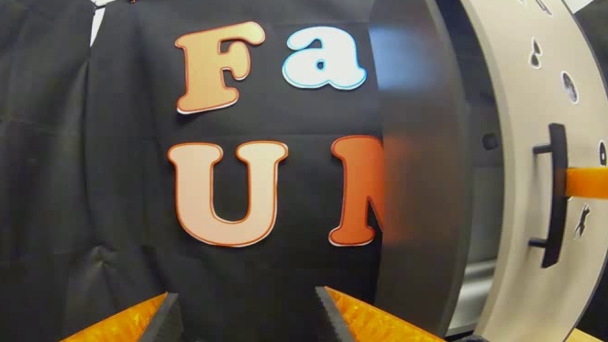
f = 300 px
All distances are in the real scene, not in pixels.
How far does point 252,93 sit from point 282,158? Approximately 21.9 cm.
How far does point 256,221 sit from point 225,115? Approximately 33.3 cm.
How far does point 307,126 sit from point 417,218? Approximately 42.6 cm.
